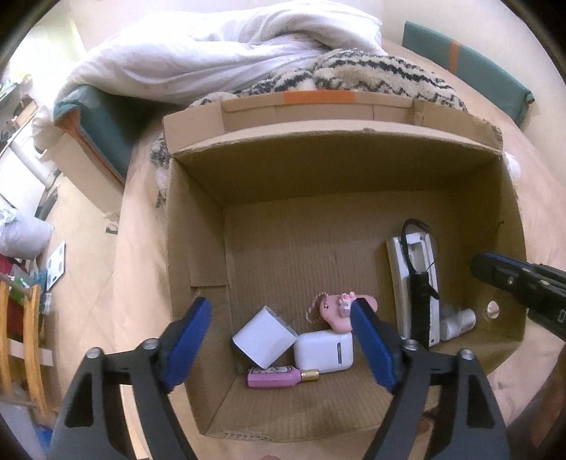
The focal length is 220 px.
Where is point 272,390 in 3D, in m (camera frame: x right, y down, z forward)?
(-0.007, 0.127, 0.154)

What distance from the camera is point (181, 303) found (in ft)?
0.371

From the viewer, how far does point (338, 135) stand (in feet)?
0.383

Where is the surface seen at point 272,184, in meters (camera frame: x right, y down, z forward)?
(-0.007, -0.047, 0.181)

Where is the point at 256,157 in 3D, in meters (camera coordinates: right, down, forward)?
(-0.016, -0.054, 0.134)

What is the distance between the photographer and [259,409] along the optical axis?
0.125 m

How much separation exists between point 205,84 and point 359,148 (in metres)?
0.380

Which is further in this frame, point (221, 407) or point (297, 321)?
point (297, 321)

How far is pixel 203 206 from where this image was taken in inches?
6.41

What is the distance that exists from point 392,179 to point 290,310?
15.9 centimetres

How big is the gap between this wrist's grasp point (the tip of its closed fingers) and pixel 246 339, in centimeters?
7.0

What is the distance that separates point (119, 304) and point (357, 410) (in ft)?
0.988

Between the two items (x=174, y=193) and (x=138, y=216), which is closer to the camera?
(x=174, y=193)

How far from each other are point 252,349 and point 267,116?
0.275 metres

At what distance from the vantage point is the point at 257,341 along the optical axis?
0.171 metres

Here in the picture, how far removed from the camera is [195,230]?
145mm

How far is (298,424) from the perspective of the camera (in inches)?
4.08

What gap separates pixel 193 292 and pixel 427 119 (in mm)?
348

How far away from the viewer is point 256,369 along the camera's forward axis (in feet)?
0.562

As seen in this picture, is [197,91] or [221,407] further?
[197,91]

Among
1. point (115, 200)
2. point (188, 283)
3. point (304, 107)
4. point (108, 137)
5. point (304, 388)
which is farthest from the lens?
point (115, 200)

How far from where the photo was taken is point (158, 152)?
0.236 metres

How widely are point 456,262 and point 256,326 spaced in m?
0.231

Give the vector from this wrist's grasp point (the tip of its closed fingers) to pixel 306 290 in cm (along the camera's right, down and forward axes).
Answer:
(2.5, 1.2, 7.1)

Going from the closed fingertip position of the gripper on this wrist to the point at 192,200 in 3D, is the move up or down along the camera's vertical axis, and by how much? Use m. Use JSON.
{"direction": "up", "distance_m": 0.063}

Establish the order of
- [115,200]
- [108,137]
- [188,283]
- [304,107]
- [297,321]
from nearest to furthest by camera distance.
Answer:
1. [188,283]
2. [297,321]
3. [304,107]
4. [108,137]
5. [115,200]

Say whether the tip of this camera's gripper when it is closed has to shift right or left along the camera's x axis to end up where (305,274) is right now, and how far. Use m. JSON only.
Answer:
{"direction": "right", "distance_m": 0.024}
